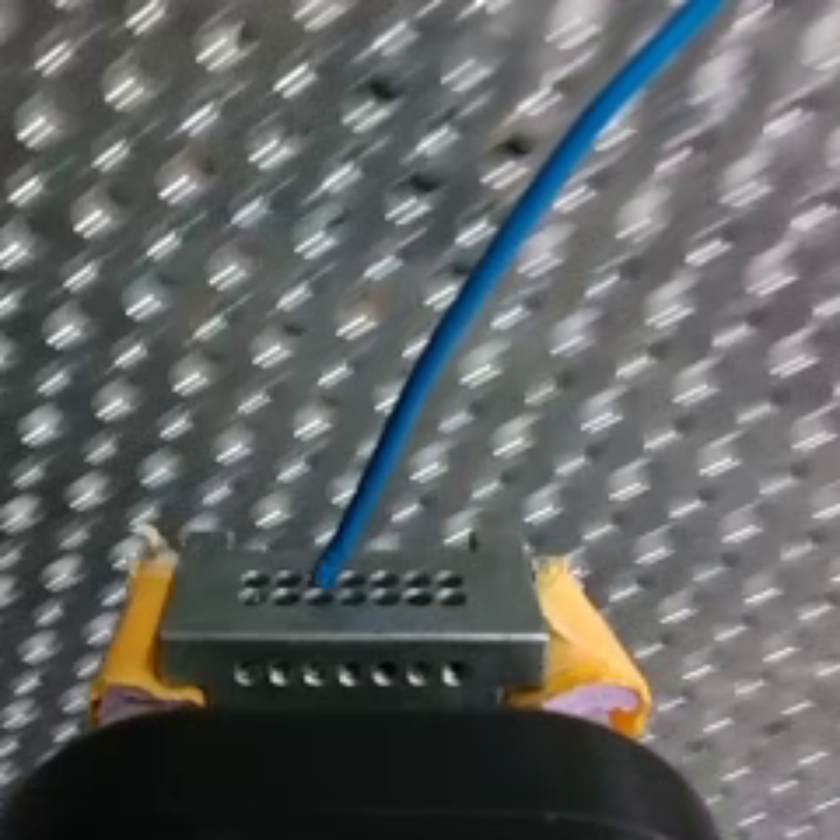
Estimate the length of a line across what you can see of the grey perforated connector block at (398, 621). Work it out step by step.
Real size ≈ 4.0 cm
Endpoints: (162, 621), (540, 621)
Size in the image = 540 - 162 = 378 px
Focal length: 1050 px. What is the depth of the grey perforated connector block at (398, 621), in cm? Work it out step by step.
Depth = focal length · real size / size in the image = 1050 · 4.0 / 378 = 11.1 cm
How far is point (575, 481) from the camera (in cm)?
23.9
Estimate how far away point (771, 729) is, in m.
0.28
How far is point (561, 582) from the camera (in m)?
0.12
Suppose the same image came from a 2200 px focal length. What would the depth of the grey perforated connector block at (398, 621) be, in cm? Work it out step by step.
Depth = focal length · real size / size in the image = 2200 · 4.0 / 378 = 23.3 cm
